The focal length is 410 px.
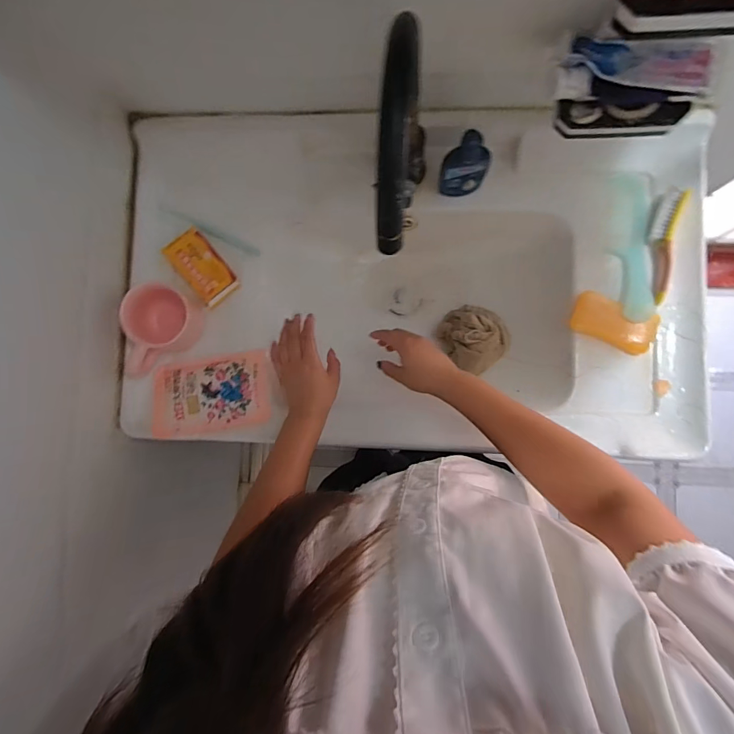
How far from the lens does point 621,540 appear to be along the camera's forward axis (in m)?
0.343

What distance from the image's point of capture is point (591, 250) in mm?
590

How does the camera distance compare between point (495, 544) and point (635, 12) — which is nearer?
point (495, 544)

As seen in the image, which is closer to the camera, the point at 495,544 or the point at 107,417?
the point at 495,544

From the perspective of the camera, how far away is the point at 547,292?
620 millimetres

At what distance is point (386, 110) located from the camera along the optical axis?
286 millimetres

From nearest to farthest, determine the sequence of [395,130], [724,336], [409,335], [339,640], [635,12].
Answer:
[339,640]
[395,130]
[635,12]
[409,335]
[724,336]

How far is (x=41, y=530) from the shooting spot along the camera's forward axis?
47.0 centimetres

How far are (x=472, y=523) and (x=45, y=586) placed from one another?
50.7 centimetres

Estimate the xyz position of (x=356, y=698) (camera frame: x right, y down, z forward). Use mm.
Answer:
(-5, 144, 181)

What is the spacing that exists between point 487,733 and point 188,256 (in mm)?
614

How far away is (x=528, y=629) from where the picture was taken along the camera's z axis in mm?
198

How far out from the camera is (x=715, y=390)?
1.485 metres

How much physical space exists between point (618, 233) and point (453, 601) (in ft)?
1.909

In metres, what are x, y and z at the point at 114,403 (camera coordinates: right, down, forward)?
(-0.352, 0.051, 0.577)

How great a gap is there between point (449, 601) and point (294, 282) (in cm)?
53.8

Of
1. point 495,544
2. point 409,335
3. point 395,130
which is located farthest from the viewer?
point 409,335

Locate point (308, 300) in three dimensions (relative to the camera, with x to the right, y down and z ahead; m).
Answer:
(-0.095, -0.108, 0.672)

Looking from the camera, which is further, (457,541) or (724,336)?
(724,336)

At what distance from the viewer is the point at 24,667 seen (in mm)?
445

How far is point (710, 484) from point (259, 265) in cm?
159.9

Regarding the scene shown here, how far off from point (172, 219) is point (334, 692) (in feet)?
2.120

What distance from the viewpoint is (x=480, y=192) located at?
0.637 meters
